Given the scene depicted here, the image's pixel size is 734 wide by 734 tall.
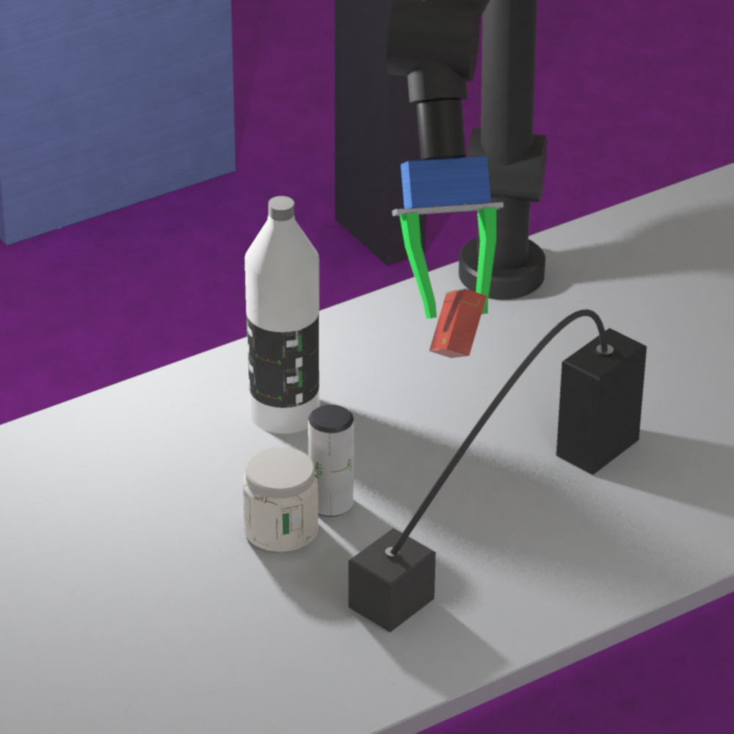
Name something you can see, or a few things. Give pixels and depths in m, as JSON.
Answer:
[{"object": "jar", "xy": [280, 500], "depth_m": 3.066}, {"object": "box", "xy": [457, 323], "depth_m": 3.022}]

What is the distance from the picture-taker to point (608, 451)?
323.7 centimetres

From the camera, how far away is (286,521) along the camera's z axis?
10.107ft

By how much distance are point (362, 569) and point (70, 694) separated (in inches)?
13.86

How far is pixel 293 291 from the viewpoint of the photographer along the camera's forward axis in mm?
3172

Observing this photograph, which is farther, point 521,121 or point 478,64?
point 478,64

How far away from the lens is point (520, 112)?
336.9 centimetres

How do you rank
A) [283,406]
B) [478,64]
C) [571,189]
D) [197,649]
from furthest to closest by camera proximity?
[478,64] → [571,189] → [283,406] → [197,649]

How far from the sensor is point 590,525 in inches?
124.35

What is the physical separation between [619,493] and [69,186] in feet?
6.272

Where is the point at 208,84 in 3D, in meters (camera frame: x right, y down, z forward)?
(-0.293, -0.521, 4.905)

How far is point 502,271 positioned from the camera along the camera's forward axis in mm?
3523

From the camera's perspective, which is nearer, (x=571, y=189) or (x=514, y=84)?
(x=514, y=84)

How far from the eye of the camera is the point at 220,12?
15.865ft

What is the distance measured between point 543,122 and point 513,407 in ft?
6.373

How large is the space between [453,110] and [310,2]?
8.512 feet

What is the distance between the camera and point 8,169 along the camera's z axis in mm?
4756

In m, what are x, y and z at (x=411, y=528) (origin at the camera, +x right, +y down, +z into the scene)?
(0.049, 0.179, 2.955)
